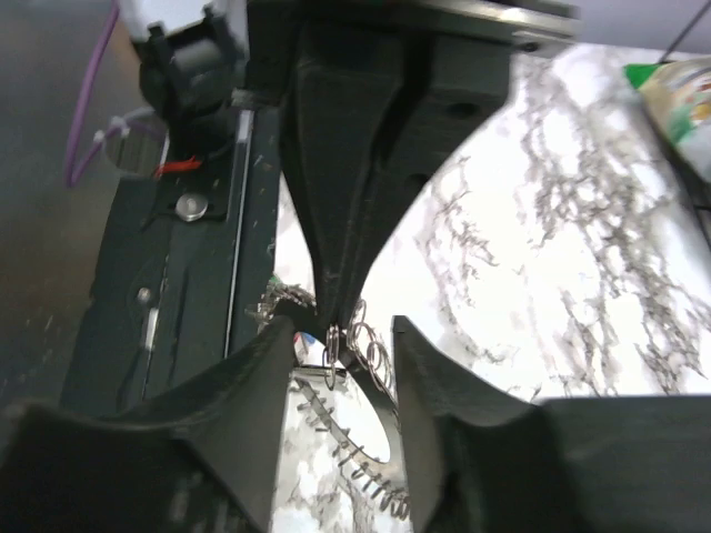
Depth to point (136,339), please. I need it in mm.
approx. 374mm
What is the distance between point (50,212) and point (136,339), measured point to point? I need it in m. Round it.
approx. 0.17m
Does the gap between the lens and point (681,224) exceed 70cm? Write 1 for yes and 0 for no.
0
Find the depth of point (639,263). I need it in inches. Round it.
approx. 19in
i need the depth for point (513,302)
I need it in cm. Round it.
approx. 44cm
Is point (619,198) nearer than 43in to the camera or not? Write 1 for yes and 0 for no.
1
